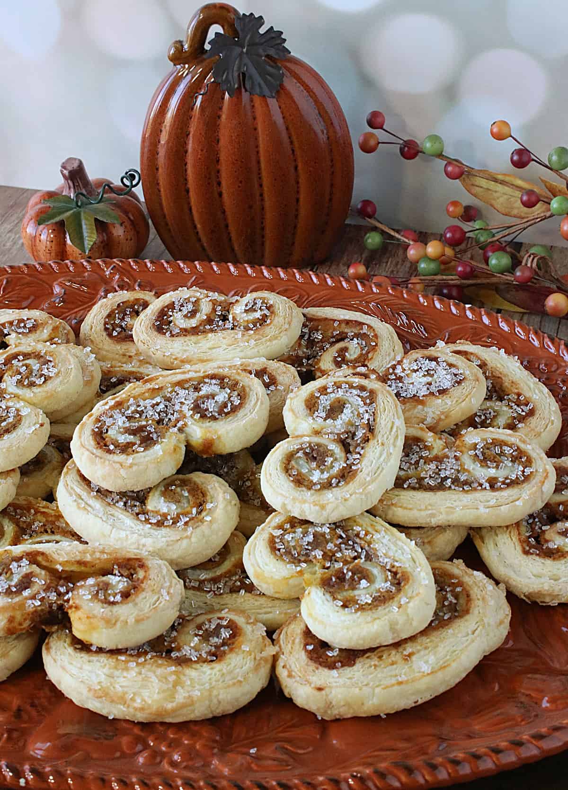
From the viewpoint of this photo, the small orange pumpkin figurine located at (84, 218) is 69.2 centimetres away.
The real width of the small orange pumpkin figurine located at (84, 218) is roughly 6.6 centimetres.
